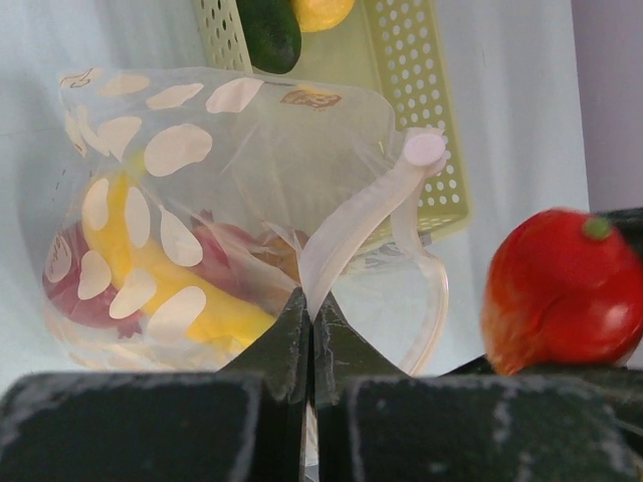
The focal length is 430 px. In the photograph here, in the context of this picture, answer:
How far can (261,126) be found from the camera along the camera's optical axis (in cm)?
18.8

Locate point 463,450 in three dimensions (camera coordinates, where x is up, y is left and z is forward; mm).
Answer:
(-15, -10, 30)

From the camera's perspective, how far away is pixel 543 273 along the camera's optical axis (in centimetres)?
13.1

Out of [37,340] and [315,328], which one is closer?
[315,328]

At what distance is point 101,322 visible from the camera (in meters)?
0.217

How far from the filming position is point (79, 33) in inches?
12.53

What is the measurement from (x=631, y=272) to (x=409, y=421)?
125 millimetres

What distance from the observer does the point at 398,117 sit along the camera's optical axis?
467 millimetres

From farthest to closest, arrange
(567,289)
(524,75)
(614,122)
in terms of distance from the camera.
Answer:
(614,122), (524,75), (567,289)

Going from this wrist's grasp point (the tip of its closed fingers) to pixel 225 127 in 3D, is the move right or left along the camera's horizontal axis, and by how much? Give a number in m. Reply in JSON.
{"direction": "left", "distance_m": 0.040}

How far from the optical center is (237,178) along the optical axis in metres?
0.186

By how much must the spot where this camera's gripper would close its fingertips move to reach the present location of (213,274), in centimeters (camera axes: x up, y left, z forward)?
(0.5, 4.3, 3.5)

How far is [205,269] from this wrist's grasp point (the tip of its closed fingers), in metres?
0.060

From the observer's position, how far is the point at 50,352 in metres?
0.307

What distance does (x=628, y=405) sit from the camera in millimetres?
135

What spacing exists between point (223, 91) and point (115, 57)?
192 millimetres

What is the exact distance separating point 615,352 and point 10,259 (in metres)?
0.346

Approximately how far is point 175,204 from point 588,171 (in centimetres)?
81.4

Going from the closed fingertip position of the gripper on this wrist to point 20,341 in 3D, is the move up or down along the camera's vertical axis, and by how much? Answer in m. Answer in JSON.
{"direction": "down", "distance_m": 0.051}

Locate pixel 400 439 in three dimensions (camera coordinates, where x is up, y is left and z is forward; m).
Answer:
(-0.014, -0.006, 0.031)

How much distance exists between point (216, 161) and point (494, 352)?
0.446ft

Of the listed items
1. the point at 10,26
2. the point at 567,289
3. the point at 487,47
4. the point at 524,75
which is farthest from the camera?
the point at 524,75

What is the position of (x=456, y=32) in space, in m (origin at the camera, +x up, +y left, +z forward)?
(0.264, -0.171, 0.545)

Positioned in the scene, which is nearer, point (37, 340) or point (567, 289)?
point (567, 289)

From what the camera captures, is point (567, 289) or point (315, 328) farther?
point (567, 289)

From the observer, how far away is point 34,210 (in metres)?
0.303

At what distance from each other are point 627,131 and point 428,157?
2.512 ft
